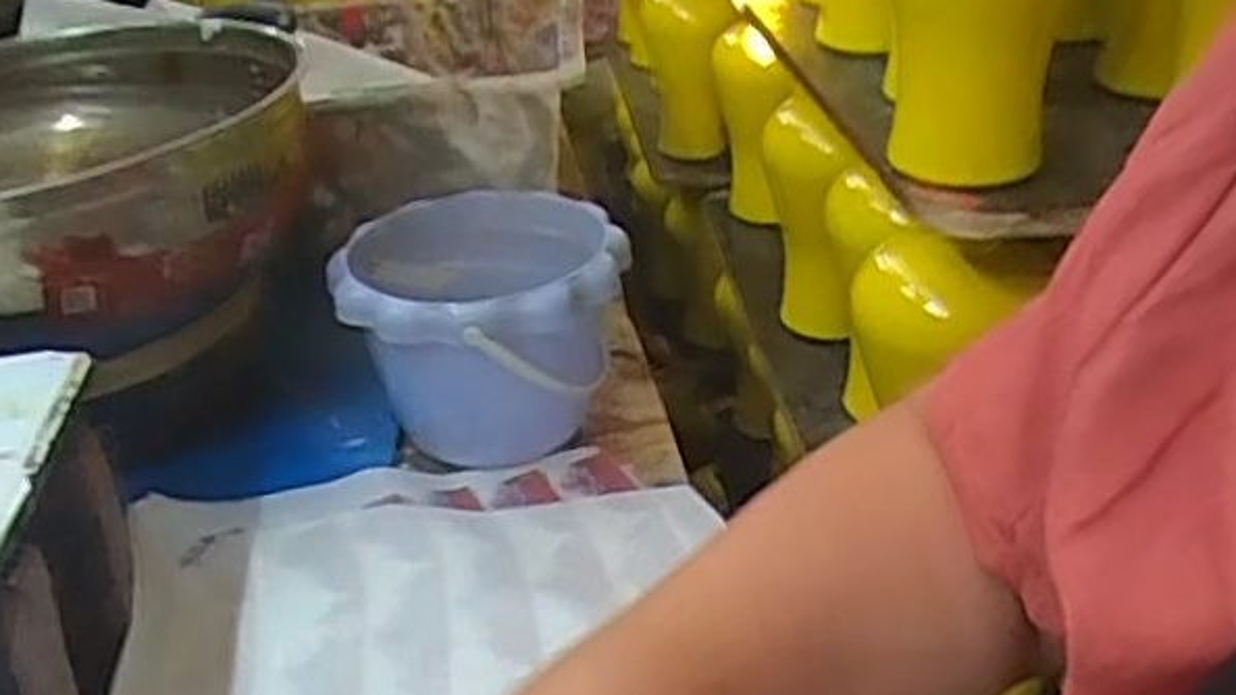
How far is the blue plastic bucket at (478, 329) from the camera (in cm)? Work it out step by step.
Edge pixels: (326, 265), (630, 265)
True size ≈ 17.5 cm
Size in the image = 630 − 326 = 304 px
Focal length ≈ 1250 px
Depth = focal length × true size ÷ size in the image = 1250 × 17.5 ÷ 304 = 72.0 cm
